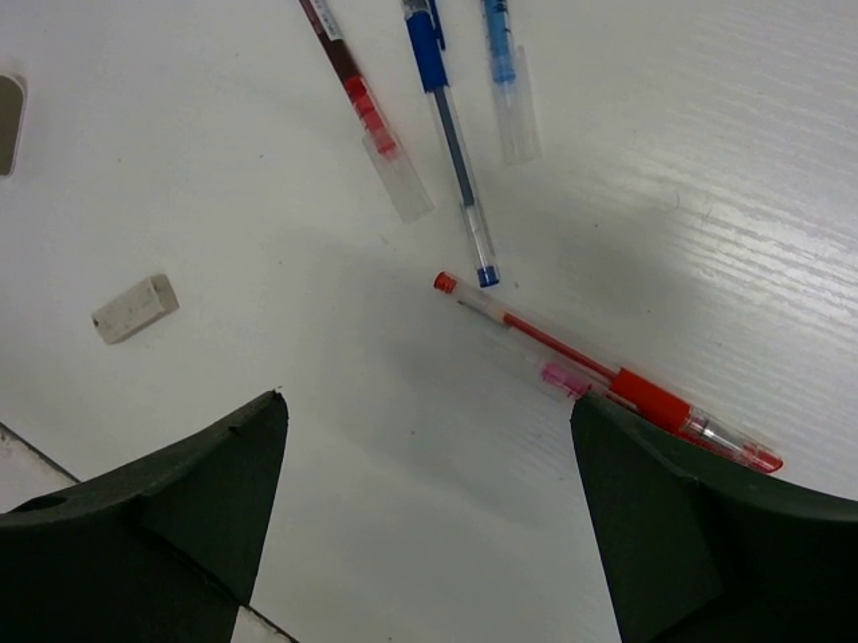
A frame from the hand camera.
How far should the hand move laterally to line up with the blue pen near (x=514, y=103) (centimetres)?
Right 3.4 centimetres
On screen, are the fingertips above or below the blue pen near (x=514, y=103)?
Below
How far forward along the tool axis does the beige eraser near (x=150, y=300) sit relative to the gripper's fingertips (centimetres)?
About 11.5 centimetres
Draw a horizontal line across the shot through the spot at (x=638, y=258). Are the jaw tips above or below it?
Below
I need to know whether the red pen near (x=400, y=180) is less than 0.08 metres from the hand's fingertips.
No
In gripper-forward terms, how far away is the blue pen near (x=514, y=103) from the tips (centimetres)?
About 12.1 centimetres
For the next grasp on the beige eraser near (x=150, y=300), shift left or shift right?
Left
